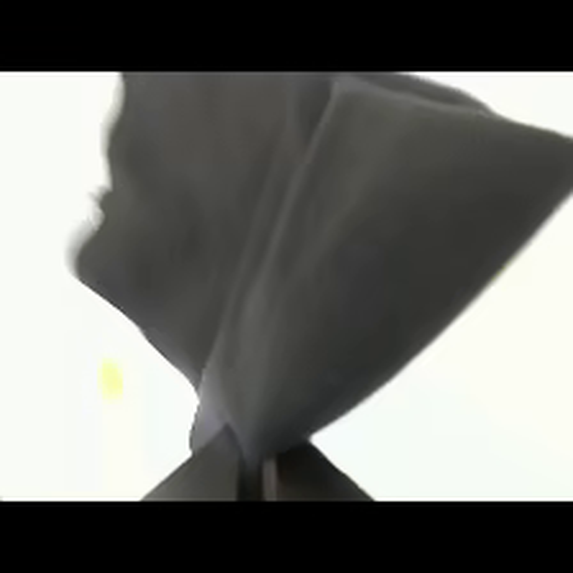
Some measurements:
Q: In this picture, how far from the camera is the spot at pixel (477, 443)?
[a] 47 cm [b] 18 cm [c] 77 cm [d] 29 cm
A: [d] 29 cm
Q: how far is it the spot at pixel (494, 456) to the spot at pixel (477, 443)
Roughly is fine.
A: 1 cm
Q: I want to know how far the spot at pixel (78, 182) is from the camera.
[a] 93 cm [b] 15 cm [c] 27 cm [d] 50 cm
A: [d] 50 cm
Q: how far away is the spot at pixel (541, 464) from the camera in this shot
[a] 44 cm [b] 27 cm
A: [b] 27 cm
